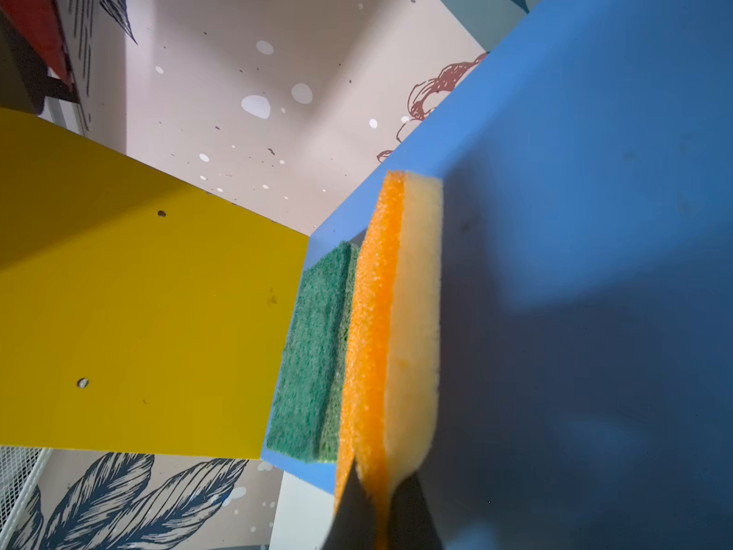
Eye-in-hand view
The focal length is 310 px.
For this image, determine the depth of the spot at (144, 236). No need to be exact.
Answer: 26 cm.
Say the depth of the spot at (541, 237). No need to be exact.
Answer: 10 cm.
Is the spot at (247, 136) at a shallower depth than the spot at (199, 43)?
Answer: No.
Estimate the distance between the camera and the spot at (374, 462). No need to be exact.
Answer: 7 cm.
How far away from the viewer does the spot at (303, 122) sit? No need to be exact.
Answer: 37 cm.
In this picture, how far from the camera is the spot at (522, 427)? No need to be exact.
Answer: 9 cm.
